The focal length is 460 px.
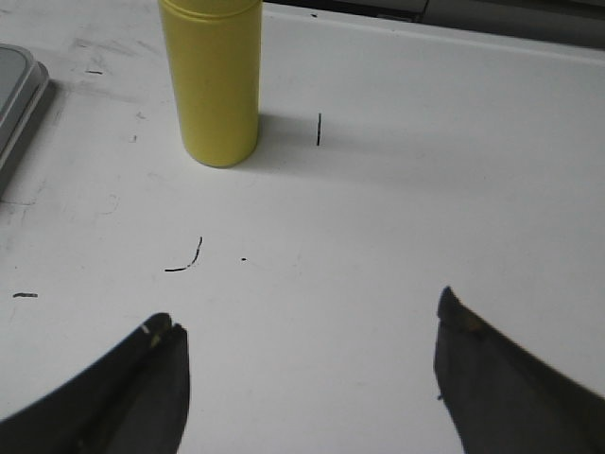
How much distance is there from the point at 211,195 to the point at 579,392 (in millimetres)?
328

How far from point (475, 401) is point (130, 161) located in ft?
1.147

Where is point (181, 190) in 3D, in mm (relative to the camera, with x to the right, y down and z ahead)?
(-95, -21, 377)

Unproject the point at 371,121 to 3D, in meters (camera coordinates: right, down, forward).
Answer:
(0.067, -0.089, 0.440)

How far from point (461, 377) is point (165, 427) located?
6.4cm

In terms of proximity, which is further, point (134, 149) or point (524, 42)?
point (524, 42)

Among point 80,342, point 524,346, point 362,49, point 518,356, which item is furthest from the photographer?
point 362,49

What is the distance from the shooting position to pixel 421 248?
37.7cm

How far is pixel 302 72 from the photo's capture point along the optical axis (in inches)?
18.17

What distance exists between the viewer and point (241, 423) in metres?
0.296

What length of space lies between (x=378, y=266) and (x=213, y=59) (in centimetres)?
19.4

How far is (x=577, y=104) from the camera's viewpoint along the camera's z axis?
0.483 m

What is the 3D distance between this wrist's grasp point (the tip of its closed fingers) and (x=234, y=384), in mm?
211

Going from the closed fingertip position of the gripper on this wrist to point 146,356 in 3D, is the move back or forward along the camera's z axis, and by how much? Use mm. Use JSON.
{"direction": "back", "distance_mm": 26}

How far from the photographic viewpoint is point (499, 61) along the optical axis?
1.647 feet

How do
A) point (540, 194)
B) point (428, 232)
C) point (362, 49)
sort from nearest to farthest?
point (428, 232) → point (540, 194) → point (362, 49)

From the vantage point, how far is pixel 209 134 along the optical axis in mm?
350

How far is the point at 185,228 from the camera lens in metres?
0.360

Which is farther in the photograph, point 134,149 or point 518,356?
point 134,149

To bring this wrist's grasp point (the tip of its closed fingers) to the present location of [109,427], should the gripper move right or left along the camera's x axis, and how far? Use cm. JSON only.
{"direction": "left", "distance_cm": 3.4}

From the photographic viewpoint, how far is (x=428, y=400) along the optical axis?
12.46 inches

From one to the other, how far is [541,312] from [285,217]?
210mm

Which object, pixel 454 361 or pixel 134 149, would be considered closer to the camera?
pixel 454 361

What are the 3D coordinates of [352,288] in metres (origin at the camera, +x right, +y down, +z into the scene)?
(0.040, 0.055, 0.351)

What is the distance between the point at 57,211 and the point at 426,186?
0.985 ft

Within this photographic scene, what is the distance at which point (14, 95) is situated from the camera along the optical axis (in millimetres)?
358

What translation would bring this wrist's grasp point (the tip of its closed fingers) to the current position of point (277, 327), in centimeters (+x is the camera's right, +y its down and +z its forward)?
(-1.9, 4.7, 21.3)
